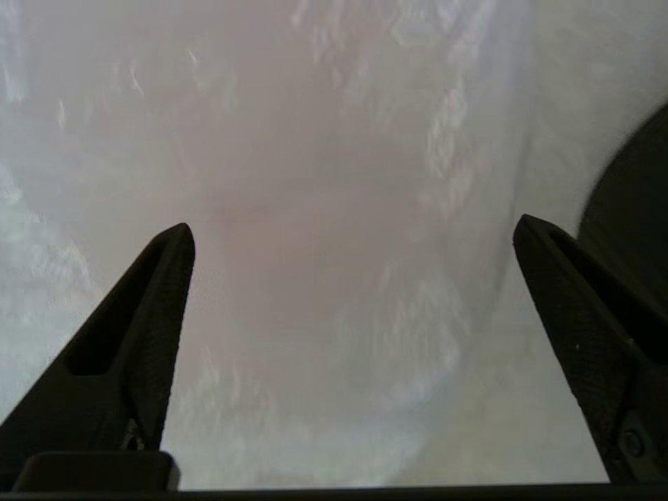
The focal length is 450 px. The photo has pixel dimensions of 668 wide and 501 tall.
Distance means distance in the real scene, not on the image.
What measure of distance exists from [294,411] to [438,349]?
126 mm

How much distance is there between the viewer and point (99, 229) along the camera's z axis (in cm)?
27.6

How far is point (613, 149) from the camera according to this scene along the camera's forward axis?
0.24 metres

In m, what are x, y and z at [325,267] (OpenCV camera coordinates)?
(-0.006, 0.011, 0.284)

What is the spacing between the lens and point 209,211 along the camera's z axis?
26.7 centimetres

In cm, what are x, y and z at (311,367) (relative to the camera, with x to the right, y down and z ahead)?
(-1.7, 8.6, 32.9)

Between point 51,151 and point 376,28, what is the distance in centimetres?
19.0

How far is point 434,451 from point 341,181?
24.8 cm

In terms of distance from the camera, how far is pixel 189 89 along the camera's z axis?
0.756 feet

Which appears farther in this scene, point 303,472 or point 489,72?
point 303,472

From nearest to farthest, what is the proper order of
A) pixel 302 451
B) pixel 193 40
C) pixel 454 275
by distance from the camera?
pixel 193 40 < pixel 454 275 < pixel 302 451

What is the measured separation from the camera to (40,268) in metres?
0.29

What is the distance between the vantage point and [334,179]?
0.25 meters

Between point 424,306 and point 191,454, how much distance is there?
252 mm

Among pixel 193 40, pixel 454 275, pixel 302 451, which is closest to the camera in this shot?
pixel 193 40

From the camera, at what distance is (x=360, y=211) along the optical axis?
263 mm

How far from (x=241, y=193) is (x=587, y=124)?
0.610ft

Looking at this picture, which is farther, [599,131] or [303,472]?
[303,472]

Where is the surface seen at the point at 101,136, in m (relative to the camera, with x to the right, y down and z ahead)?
(-0.129, -0.063, 0.245)

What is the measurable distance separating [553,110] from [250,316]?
0.709ft

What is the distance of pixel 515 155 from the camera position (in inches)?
9.60

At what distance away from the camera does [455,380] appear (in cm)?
33.0

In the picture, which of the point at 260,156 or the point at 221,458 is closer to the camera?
the point at 260,156
